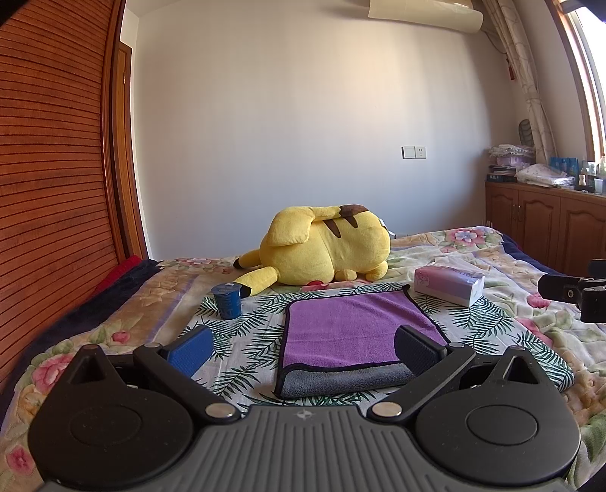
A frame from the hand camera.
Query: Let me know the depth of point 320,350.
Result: Looks like 44.4 centimetres.
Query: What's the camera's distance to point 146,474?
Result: 3.5 centimetres.
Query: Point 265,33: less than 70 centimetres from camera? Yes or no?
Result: No.
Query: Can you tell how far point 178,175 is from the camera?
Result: 167.4 centimetres or so.
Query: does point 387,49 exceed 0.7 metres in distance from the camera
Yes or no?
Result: Yes.
